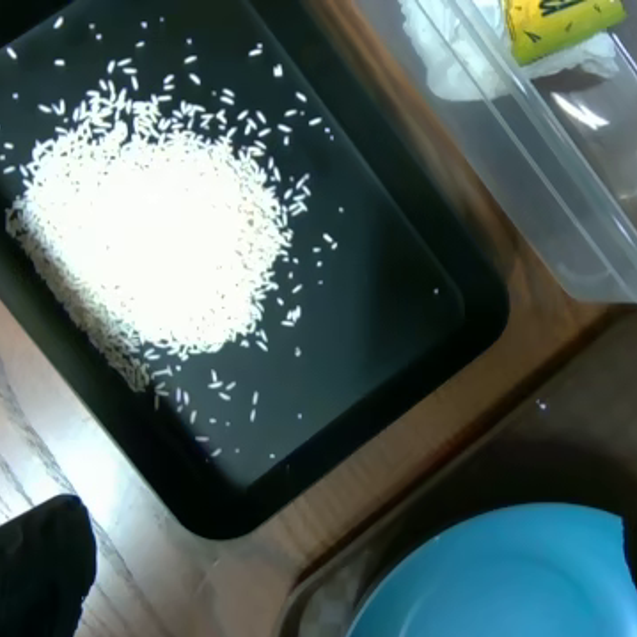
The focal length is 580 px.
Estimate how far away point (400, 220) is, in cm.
30.9
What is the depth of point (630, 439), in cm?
32.6
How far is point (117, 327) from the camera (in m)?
0.286
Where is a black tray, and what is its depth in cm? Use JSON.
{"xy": [369, 382], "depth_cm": 30.5}
